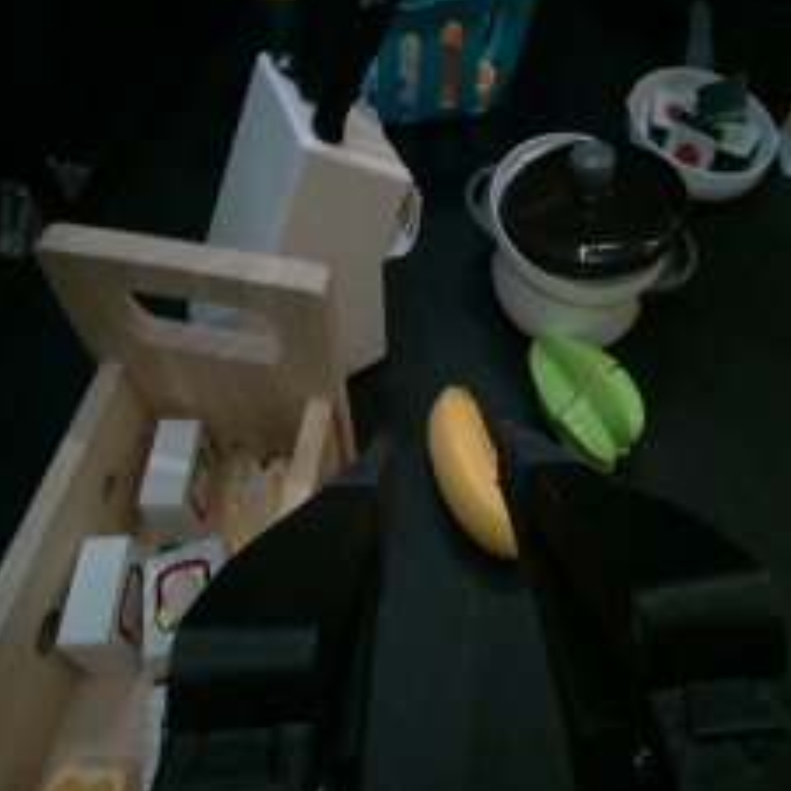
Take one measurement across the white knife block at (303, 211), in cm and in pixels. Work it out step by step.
True size ≈ 9.9 cm
Edge pixels: (220, 189), (409, 241)
Apparent size = sqrt((409 - 220)^2 + (241 - 189)^2) = 196 px
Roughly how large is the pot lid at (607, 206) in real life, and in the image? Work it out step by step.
True size ≈ 10.2 cm
Edge pixels: (498, 206), (687, 206)
Apparent size = 687 - 498 = 189 px
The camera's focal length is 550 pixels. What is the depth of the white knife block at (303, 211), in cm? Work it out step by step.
Depth = focal length * true size / apparent size = 550 * 9.9 / 196 = 27.8 cm
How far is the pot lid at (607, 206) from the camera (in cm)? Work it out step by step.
Depth = focal length * true size / apparent size = 550 * 10.2 / 189 = 29.7 cm
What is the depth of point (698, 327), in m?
0.345
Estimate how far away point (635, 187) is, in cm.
30.1
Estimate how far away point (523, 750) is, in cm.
23.7
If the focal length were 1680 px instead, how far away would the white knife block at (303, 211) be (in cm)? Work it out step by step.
Depth = focal length * true size / apparent size = 1680 * 9.9 / 196 = 84.9 cm
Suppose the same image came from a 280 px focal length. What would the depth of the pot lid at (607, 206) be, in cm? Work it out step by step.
Depth = focal length * true size / apparent size = 280 * 10.2 / 189 = 15.1 cm
